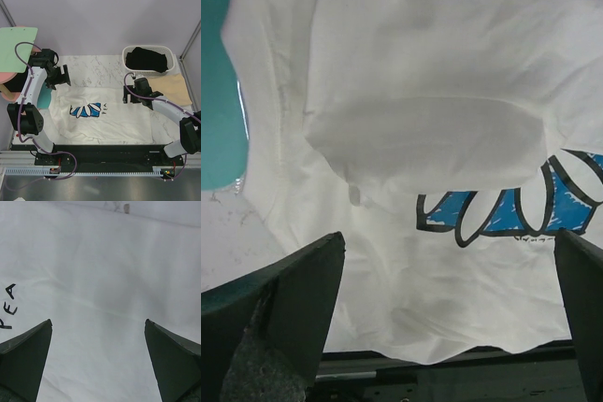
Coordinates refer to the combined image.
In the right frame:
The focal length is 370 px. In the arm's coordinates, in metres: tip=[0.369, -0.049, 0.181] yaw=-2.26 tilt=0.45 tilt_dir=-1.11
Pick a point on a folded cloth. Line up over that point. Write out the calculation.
Folded cloth: at (428, 89)
Spot straight below the gripper: (410, 123)
Gap right in the picture ~ 0.016 m
Gap up in the picture ~ 0.026 m
Picture right, in the arm's axes = (cos(yaw), sin(yaw)) = (cos(-2.26), sin(-2.26)) = (-0.636, -0.772)
Picture up, in the arm's axes = (-sin(yaw), cos(yaw)) = (0.772, -0.636)
Move = gap right * picture right + gap up * picture up = 0.016 * (-0.636, -0.772) + 0.026 * (0.772, -0.636) = (0.010, -0.029) m
New position = tip + move = (0.369, -0.049) + (0.010, -0.029) = (0.379, -0.078) m
Length of the move = sqrt(0.010**2 + (-0.029)**2) = 0.031 m
Already lined up (within 0.02 m)? 0.031 >= 0.02, so no
